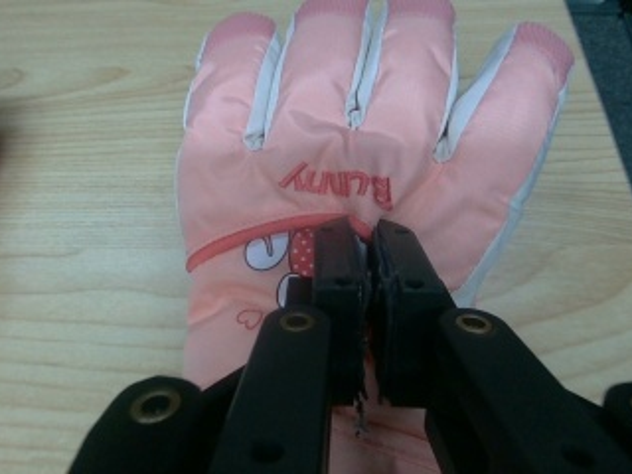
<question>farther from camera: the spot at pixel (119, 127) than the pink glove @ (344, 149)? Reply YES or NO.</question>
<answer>YES</answer>
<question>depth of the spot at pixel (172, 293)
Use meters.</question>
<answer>0.163</answer>
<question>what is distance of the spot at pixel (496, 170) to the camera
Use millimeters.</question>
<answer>125</answer>
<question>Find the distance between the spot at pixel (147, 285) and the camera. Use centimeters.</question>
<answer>16.4</answer>
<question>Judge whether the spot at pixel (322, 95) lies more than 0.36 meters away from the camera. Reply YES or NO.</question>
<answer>NO</answer>
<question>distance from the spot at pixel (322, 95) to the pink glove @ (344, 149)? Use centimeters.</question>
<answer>2.5</answer>
